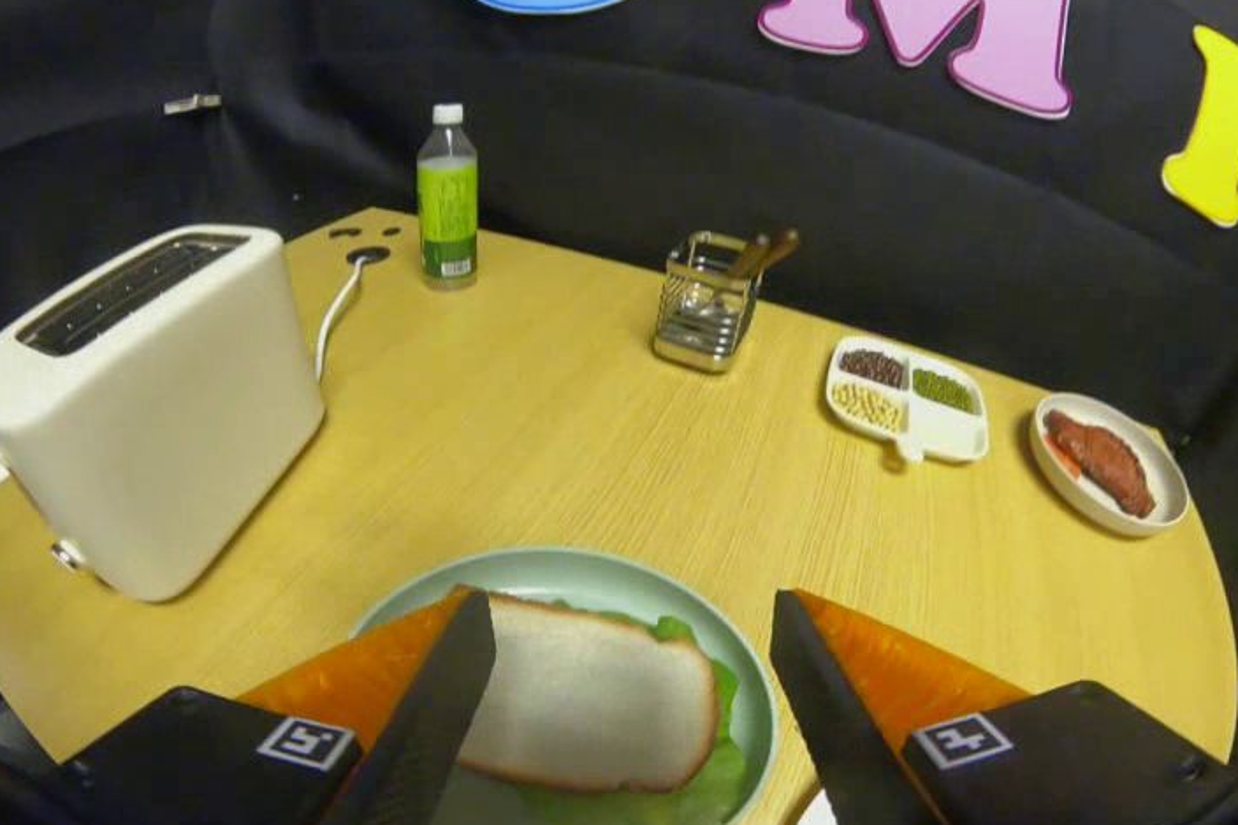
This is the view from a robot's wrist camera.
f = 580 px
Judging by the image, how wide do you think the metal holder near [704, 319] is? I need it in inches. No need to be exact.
Approx. 3 in
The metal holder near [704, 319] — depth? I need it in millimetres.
Approx. 500 mm
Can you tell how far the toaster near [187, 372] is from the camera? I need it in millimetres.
Approx. 218 mm
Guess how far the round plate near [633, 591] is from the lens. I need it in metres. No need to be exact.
Approx. 0.28 m
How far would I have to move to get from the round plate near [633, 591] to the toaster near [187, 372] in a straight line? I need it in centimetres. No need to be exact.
Approx. 26 cm
